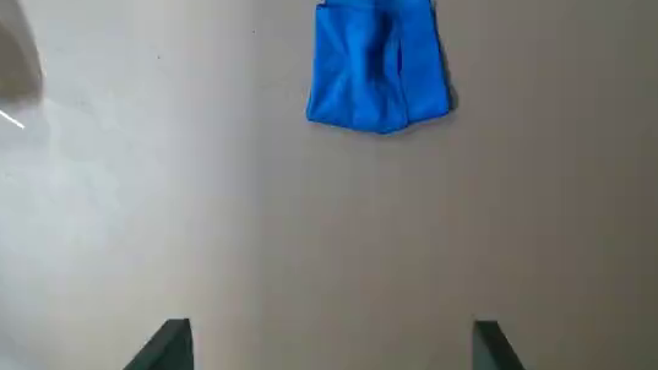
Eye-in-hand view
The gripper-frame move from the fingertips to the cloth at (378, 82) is 25mm right, 95mm up and 390mm forward.
